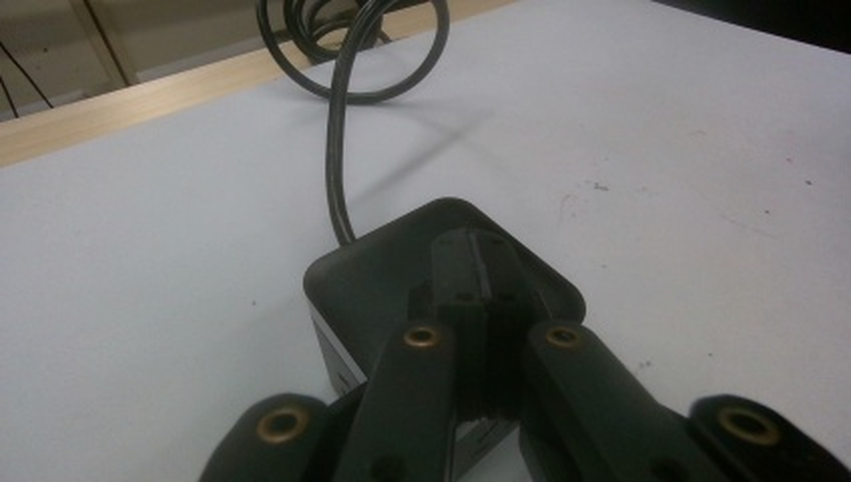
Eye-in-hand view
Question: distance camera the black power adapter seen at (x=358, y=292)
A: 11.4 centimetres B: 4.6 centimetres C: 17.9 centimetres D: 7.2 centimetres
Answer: A

